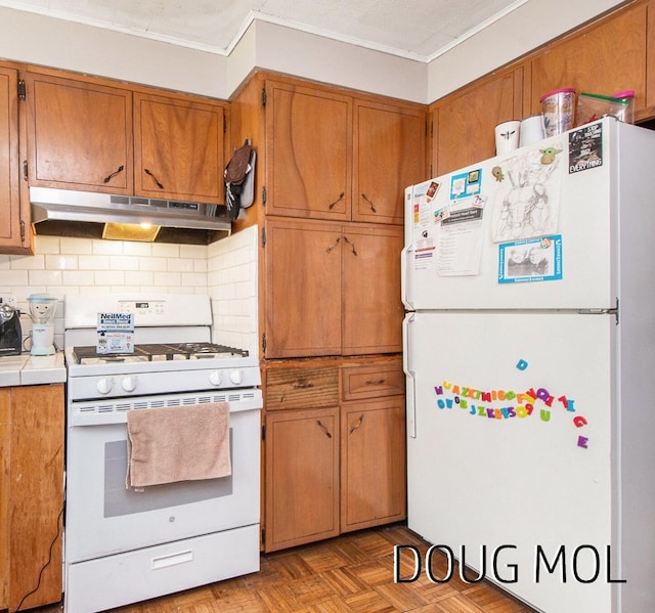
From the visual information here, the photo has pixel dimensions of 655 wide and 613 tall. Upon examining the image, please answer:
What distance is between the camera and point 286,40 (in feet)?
7.70

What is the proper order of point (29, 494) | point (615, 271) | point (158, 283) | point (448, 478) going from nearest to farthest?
point (615, 271) → point (29, 494) → point (448, 478) → point (158, 283)

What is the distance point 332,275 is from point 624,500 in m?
1.47

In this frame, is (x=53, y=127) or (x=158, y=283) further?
(x=158, y=283)

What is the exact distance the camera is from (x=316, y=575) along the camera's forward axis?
2.20 m

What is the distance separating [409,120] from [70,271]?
6.34 feet

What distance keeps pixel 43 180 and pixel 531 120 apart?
2.10 metres

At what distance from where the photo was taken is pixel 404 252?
8.19 ft

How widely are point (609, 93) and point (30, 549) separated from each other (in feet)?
8.92

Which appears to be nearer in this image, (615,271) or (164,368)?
(615,271)

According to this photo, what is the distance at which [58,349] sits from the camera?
2.61 meters

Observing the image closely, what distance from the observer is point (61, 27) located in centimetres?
227

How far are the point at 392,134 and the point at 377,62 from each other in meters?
0.36

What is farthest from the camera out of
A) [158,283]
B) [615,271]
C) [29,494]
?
[158,283]

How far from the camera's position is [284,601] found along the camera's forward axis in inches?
79.4

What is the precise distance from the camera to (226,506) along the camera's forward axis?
2152 mm

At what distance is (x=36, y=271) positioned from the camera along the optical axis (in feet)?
8.41

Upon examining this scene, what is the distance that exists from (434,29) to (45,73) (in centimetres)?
178

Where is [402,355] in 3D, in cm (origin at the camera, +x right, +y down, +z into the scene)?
(39, 25, 262)

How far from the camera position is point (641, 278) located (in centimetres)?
164

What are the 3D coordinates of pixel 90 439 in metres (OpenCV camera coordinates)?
(-0.89, 0.50, 1.92)

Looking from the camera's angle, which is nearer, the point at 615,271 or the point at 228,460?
the point at 615,271

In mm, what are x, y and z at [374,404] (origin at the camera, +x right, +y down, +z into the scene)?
(234, 494, 2561)
